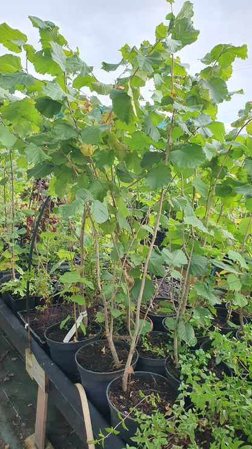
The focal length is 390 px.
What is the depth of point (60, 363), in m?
1.781
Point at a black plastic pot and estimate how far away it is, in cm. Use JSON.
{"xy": [99, 378], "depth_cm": 152.5}
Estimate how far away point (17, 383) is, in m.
2.377
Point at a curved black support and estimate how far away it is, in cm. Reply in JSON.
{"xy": [32, 249], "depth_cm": 172.6}
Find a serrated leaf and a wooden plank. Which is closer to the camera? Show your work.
Serrated leaf: at (188, 156), depth: about 116.1 cm
Wooden plank: at (36, 371), depth: about 183.1 cm
Compare the depths: 116.1 < 183.1
Closer to the camera: serrated leaf
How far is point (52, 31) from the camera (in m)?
1.180
